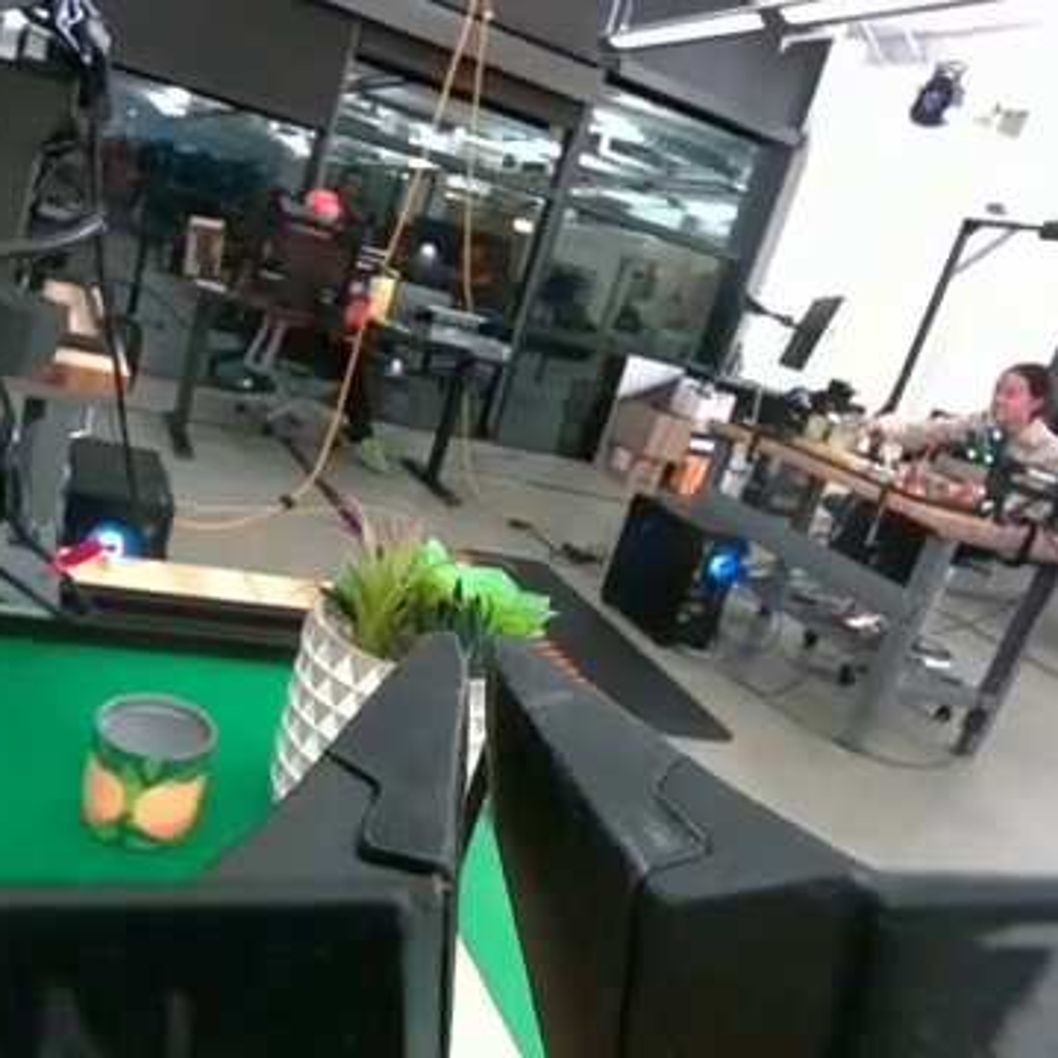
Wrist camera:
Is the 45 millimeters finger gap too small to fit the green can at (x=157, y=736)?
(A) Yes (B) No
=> A
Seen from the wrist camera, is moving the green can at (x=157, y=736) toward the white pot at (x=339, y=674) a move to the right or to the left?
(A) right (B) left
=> A
